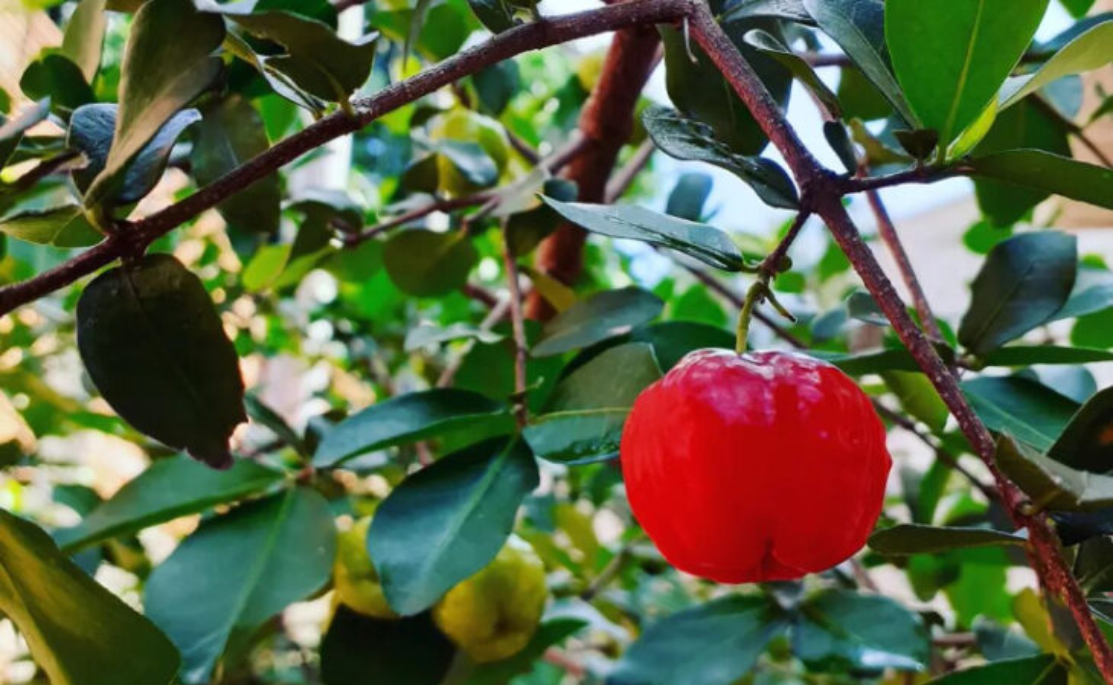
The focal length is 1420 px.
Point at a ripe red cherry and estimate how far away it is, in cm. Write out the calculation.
Location: (755, 466)
Edges: (621, 450), (886, 475)
Apparent size = sqrt((886 - 621)^2 + (475 - 450)^2) = 266 px
Physical size ≈ 2.4 cm
Distance from the camera = focal length * physical size / apparent size = 1420 * 2.4 / 266 = 12.8 cm
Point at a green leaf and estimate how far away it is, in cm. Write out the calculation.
Location: (165, 499)
Edges: (55, 536), (278, 472)
Apparent size = sqrt((278 - 55)^2 + (536 - 472)^2) = 232 px
Physical size ≈ 2.9 cm
Distance from the camera = focal length * physical size / apparent size = 1420 * 2.9 / 232 = 17.8 cm
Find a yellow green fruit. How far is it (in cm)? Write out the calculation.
Location: (496, 604)
Edges: (459, 647), (537, 556)
Apparent size = sqrt((537 - 459)^2 + (647 - 556)^2) = 120 px
Physical size ≈ 1.6 cm
Distance from the camera = focal length * physical size / apparent size = 1420 * 1.6 / 120 = 18.9 cm
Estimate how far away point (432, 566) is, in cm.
14.9
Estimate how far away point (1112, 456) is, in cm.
12.5
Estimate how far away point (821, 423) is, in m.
0.127
